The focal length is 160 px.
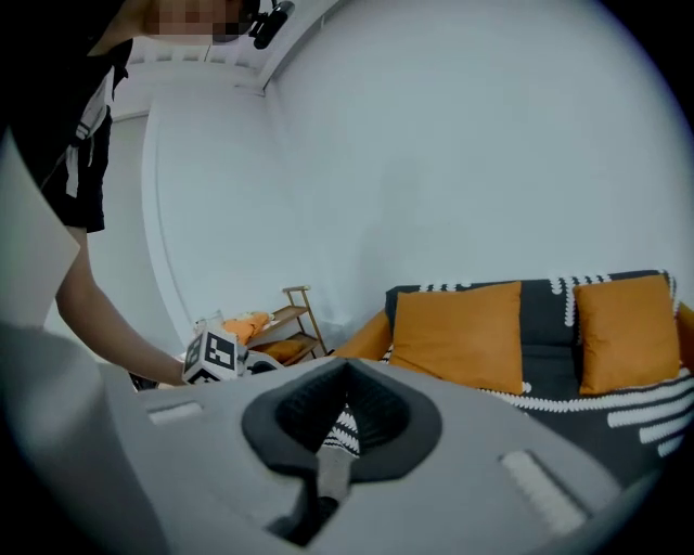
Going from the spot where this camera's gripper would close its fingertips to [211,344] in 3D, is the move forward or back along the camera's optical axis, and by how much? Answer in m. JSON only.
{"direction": "forward", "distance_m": 0.081}

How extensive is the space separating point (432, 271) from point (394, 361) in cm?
47.2

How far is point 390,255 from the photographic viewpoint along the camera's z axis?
35.65 inches

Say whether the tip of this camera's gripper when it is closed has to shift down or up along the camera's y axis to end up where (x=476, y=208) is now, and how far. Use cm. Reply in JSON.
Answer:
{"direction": "up", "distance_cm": 33.9}

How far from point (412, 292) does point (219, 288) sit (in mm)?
1136

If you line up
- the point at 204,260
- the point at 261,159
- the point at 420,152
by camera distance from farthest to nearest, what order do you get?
1. the point at 261,159
2. the point at 204,260
3. the point at 420,152

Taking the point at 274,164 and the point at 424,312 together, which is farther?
the point at 274,164

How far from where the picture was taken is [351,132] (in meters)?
0.787

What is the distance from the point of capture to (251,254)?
1.017 meters

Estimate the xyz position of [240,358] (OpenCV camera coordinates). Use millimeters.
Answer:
(-177, 136, 224)

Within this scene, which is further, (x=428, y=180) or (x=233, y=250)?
(x=233, y=250)

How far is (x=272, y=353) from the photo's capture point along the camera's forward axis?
792mm

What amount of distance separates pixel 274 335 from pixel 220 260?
0.622m

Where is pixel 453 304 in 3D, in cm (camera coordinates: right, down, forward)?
(41.6, 11.1, 57.5)

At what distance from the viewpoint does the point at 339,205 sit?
1011mm

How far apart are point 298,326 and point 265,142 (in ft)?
5.138

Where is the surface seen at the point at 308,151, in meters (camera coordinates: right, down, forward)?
(-0.290, -0.920, 1.020)

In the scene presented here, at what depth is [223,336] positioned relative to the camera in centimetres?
21.9

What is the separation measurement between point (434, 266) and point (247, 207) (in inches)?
48.85

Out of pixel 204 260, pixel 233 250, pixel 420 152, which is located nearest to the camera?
pixel 420 152

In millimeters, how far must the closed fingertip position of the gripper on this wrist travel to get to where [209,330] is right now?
226

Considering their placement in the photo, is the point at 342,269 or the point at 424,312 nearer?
the point at 424,312

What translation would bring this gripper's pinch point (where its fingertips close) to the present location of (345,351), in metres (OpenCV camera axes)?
(-0.004, 0.279, 0.572)

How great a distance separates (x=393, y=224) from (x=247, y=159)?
1196mm

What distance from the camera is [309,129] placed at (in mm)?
951

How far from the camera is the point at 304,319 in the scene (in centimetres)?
120.2

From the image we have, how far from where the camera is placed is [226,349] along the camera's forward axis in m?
0.206
